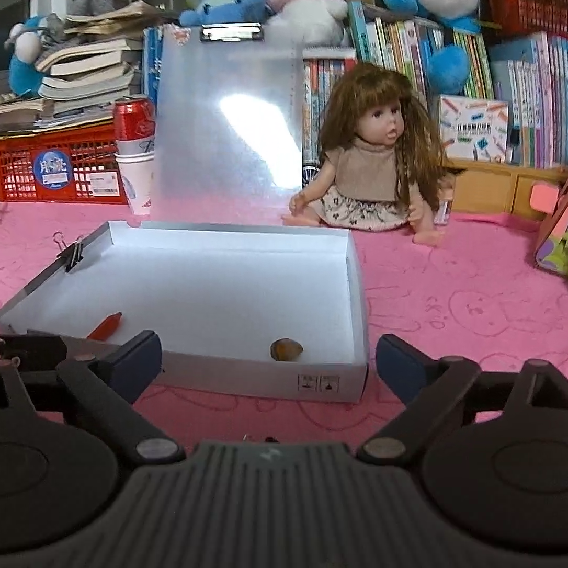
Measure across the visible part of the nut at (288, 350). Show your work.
True span ≈ 2.4 cm
Endpoints: (270, 350), (303, 350)
Span in the image = 303 − 270 = 33 px
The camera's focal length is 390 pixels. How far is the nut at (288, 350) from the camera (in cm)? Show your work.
Distance = focal length × true span ÷ span in the image = 390 × 2.4 ÷ 33 = 28.4 cm
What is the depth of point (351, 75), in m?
0.47
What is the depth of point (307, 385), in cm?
23.7
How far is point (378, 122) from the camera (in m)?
0.47
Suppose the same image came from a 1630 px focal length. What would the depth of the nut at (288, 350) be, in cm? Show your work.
Distance = focal length × true span ÷ span in the image = 1630 × 2.4 ÷ 33 = 118.5 cm
